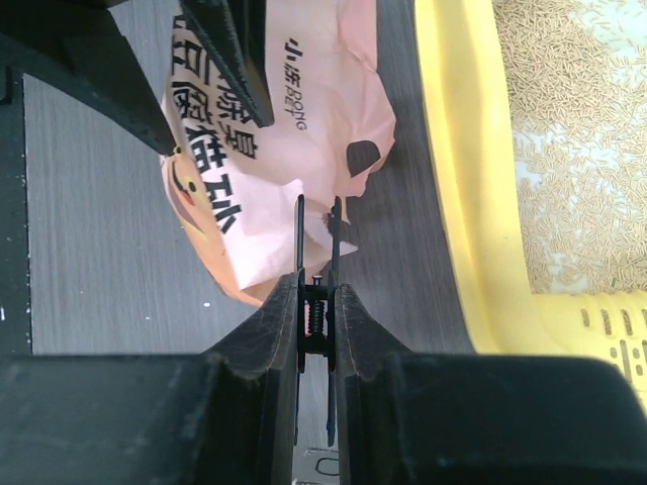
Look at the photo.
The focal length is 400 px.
What's the distance from my viewpoint to the spot at [246, 469]? Report lengths in m.
Answer: 0.060m
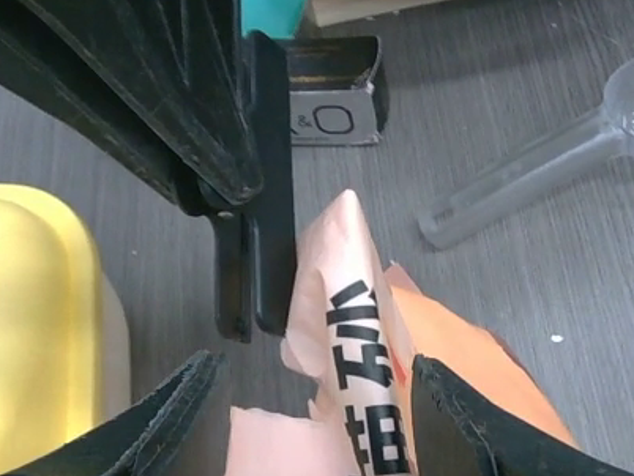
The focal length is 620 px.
What's the distance from my viewpoint to the spot at [48, 107]? Report lengths in m.
Answer: 0.150m
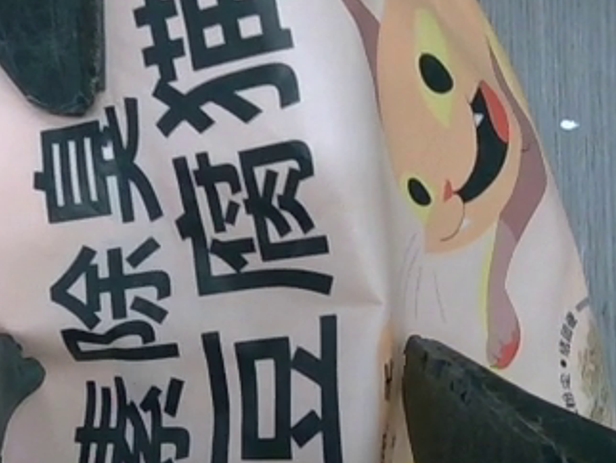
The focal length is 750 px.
What's the distance from my viewpoint to the spot at [58, 199]? Report lengths in m.
Answer: 0.129m
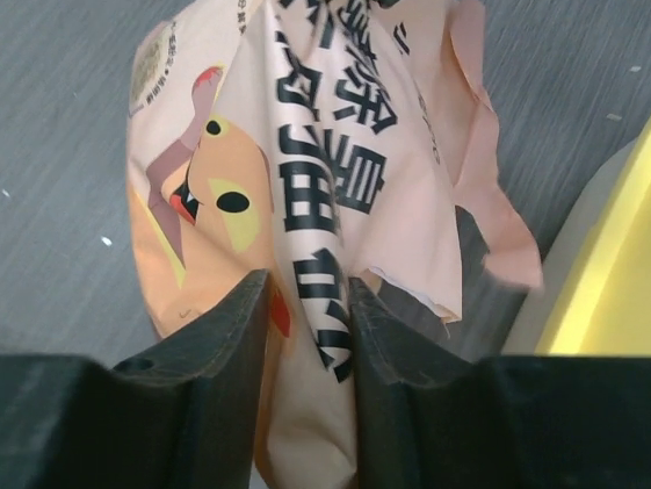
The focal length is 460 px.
What's the distance from my viewpoint to the spot at [599, 121]? Report lengths in m.
Answer: 0.332m
